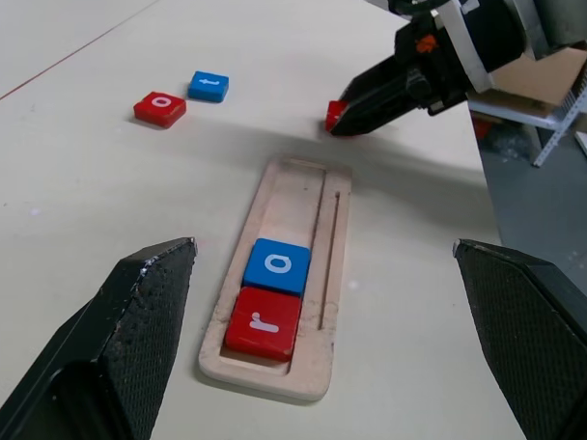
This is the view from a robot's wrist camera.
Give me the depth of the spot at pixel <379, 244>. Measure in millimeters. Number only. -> 239
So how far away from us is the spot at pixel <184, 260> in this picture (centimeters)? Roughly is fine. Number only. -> 10
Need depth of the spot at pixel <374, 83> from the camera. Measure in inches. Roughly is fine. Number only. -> 12
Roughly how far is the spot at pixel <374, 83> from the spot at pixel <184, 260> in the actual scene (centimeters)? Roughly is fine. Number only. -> 24
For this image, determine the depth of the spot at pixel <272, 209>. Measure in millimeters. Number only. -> 243
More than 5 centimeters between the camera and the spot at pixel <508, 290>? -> yes
